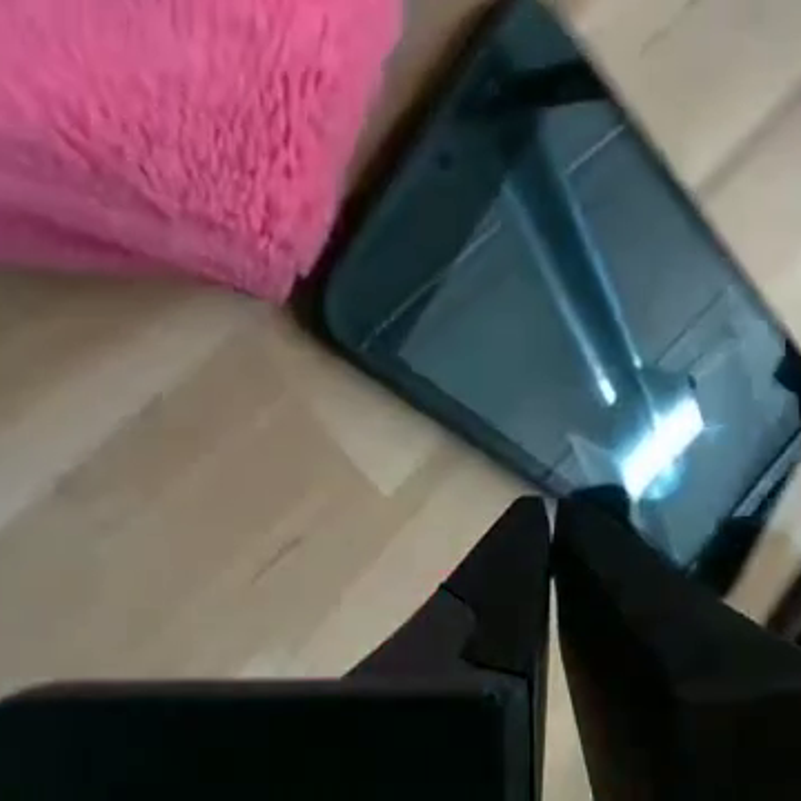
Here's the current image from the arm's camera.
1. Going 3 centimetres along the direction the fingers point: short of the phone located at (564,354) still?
Yes.
